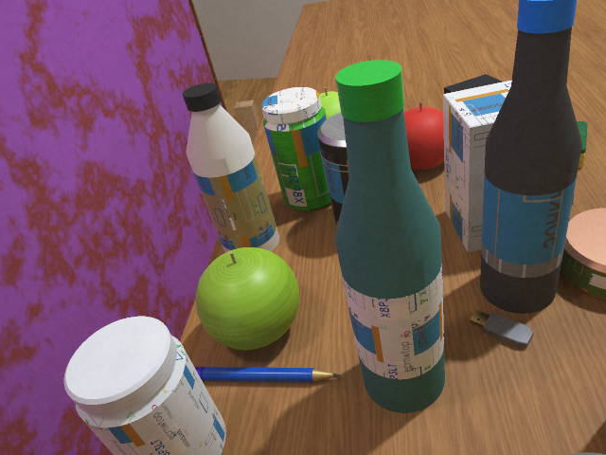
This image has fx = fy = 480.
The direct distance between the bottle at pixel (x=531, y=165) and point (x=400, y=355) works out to 14.5 centimeters.
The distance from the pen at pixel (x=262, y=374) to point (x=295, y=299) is 6.3 centimeters.
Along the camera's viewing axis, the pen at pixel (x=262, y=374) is 36.6 centimeters out.
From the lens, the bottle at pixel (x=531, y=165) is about 29.1 centimeters away.
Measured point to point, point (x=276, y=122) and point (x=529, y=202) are 26.2 centimeters apart.
